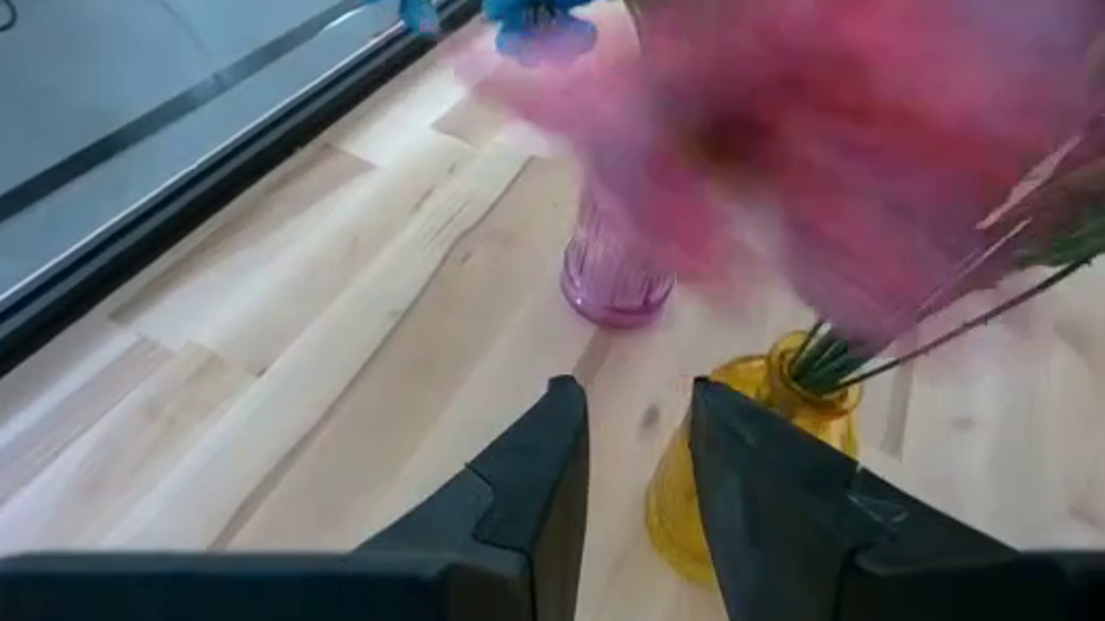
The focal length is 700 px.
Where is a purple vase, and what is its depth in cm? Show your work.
Pixel: (613, 279)
Endpoints: (571, 236), (652, 319)
Size in pixels = √((652 - 571)² + (319 - 236)²) = 116 px
True size ≈ 6.6 cm
Distance from the camera = focal length × true size / size in pixels = 700 × 6.6 / 116 = 39.8 cm
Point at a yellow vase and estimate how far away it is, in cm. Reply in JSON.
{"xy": [757, 377], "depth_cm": 26.5}
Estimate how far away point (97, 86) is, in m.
1.755
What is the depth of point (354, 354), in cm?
35.6
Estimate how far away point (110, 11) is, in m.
1.959
